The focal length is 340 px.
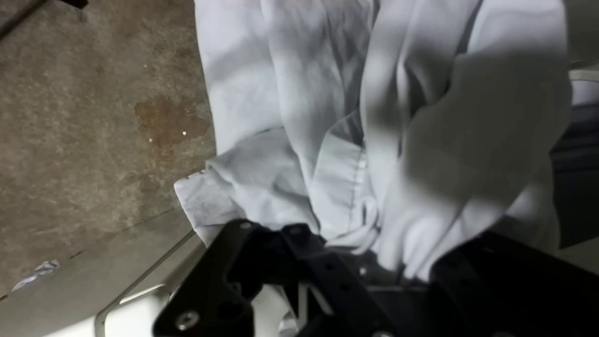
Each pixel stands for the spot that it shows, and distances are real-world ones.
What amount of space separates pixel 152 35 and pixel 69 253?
2.803ft

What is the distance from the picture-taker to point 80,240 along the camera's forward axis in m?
1.259

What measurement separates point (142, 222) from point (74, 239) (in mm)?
282

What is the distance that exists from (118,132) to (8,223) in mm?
582

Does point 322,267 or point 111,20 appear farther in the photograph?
point 111,20

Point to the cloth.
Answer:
[328, 117]

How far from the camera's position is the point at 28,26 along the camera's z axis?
3.687 feet

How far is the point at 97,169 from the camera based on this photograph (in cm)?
119.9

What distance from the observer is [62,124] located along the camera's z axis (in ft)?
3.868

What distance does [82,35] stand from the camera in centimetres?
111.3

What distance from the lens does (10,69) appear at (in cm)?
115.8

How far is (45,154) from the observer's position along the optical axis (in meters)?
1.207

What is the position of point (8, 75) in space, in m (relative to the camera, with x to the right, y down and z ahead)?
(-0.992, -0.322, 1.162)

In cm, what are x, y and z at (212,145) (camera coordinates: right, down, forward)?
(-29.7, -8.1, 114.1)

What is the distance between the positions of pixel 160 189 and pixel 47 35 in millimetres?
617

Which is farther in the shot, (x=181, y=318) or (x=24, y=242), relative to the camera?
(x=24, y=242)

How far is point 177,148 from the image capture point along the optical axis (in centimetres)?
115.5
